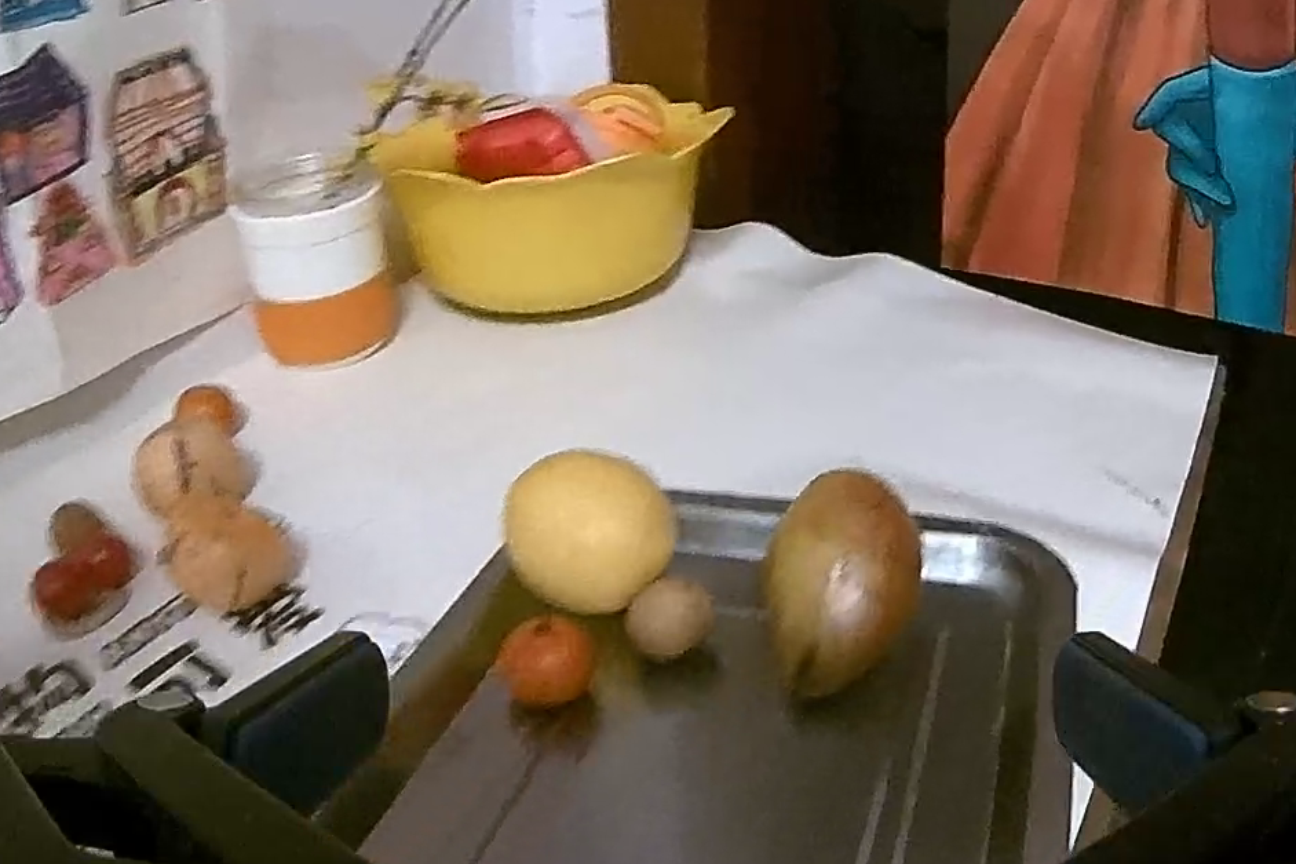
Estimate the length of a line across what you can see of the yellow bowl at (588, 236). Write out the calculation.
Real span ≈ 16.6 cm
Edges: (401, 221), (693, 204)
Apparent span = √((693 − 401)² + (221 − 204)²) = 292 px
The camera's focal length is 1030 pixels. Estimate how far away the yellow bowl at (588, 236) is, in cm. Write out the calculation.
Distance from the camera = focal length × real span ÷ apparent span = 1030 × 16.6 ÷ 292 = 58.6 cm
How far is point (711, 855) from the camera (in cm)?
25.9
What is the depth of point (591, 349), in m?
0.557
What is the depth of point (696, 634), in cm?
32.7
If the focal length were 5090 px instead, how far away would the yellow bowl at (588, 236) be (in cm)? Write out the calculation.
Distance from the camera = focal length × real span ÷ apparent span = 5090 × 16.6 ÷ 292 = 289.4 cm
